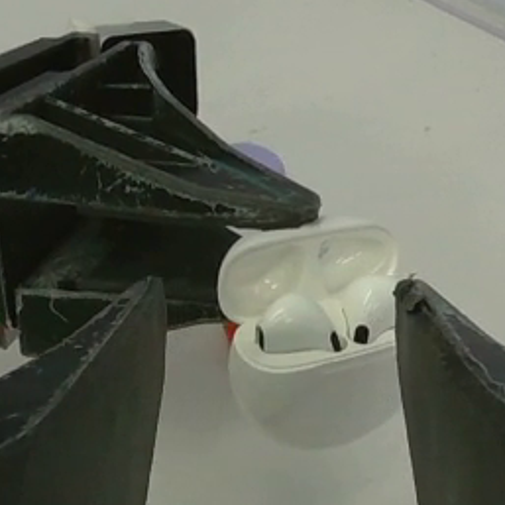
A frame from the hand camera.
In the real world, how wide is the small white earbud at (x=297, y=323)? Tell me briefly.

Somewhere near 1.6 cm.

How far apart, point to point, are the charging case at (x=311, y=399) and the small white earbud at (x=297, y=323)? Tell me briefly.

~1.7 cm

